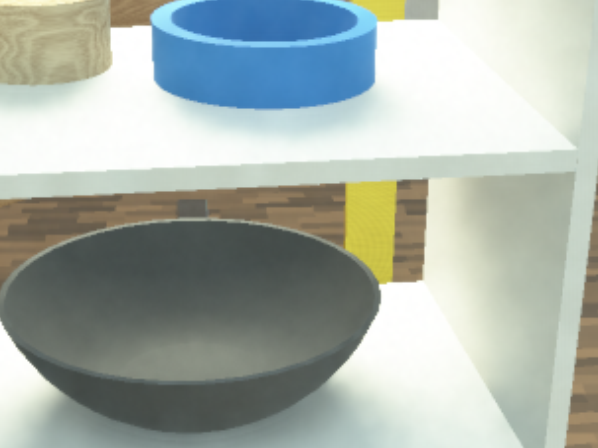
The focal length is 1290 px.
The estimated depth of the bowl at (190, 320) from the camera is 621 mm.
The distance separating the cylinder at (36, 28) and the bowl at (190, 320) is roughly 171 mm.
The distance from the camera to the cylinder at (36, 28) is 512 mm.
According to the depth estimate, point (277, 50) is 488 mm from the camera.
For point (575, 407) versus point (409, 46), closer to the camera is point (409, 46).
